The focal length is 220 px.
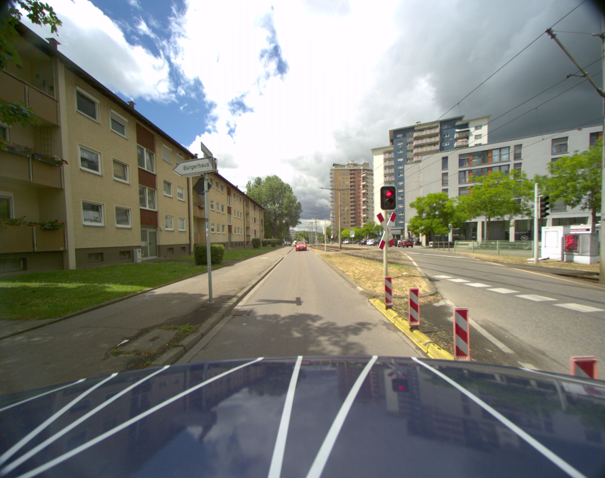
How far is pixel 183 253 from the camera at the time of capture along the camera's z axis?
19978mm

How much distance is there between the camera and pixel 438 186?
39591 millimetres

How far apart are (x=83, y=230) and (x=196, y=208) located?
1157 cm

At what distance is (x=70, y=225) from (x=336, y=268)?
1278cm

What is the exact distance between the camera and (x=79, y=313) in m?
4.83

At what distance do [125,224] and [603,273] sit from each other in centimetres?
2114

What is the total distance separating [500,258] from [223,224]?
2849 centimetres

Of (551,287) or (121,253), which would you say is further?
(121,253)

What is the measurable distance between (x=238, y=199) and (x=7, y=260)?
97.7 feet

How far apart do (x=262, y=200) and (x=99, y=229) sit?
55.5 m

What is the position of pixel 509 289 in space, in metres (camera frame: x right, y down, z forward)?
(6.25, 1.54, 6.72)

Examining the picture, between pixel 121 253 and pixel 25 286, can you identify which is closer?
pixel 25 286

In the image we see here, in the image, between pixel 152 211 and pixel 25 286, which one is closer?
pixel 25 286

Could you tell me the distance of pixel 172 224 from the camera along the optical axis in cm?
1845

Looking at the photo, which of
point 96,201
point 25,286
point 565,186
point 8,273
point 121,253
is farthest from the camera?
point 565,186

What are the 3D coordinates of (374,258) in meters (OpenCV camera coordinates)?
(5.86, 1.59, 18.04)

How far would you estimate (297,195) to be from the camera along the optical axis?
240 feet

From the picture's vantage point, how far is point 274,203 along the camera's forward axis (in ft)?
234

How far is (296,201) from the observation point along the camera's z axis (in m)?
66.2

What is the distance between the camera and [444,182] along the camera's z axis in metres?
39.4

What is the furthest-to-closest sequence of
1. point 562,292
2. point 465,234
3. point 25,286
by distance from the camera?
point 465,234 > point 25,286 > point 562,292

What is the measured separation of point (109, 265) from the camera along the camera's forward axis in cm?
1224

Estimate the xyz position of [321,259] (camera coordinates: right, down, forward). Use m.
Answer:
(1.51, 1.67, 17.67)
